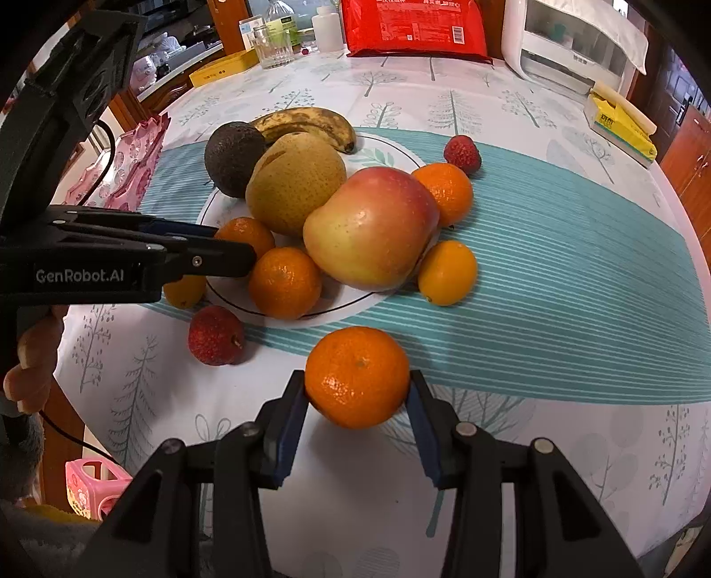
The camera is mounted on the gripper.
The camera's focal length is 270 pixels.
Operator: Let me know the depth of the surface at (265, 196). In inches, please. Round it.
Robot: About 6 inches from the camera.
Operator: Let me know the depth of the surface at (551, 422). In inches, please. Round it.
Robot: About 5 inches from the camera.
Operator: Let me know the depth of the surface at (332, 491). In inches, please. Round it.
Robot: About 5 inches from the camera.
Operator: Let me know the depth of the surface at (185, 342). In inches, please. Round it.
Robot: About 6 inches from the camera.
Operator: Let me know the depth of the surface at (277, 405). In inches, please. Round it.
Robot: About 4 inches from the camera.
